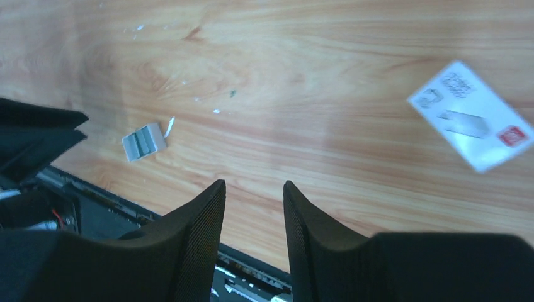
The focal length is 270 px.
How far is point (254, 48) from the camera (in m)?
0.21
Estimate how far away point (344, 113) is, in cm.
18.7
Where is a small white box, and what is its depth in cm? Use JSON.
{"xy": [486, 131], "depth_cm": 13.6}
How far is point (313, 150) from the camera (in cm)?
20.5
